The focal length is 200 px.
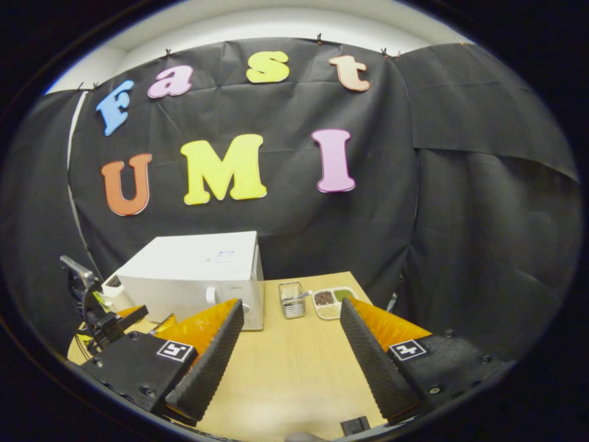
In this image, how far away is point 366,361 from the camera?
0.244ft

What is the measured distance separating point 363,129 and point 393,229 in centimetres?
55.1

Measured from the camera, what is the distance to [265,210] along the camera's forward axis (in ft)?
2.66

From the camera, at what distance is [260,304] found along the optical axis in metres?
0.52

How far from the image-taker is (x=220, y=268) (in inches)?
17.98

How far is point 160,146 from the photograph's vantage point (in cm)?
64.0

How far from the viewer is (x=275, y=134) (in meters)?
0.73

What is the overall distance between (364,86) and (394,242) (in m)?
0.89

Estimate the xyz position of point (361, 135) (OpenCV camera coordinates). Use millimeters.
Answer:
(288, -411, 726)

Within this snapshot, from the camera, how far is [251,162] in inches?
29.70

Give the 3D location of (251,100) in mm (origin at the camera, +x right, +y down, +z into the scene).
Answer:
(-172, -576, 663)

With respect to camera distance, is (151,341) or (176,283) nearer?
(151,341)

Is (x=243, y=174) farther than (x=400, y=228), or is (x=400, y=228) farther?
(x=400, y=228)

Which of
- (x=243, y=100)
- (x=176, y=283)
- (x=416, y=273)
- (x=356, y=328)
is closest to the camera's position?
(x=356, y=328)

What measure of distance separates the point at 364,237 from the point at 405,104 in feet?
2.58

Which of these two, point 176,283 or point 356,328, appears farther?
point 176,283

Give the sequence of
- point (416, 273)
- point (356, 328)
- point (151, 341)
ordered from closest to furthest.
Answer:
point (151, 341)
point (356, 328)
point (416, 273)

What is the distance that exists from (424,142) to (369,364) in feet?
3.14

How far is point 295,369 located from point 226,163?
2.751 feet

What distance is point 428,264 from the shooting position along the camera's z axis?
0.77 m

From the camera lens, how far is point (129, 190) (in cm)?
62.0

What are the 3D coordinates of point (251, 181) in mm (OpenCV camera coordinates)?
(-173, -185, 775)

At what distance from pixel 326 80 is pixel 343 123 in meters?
0.26
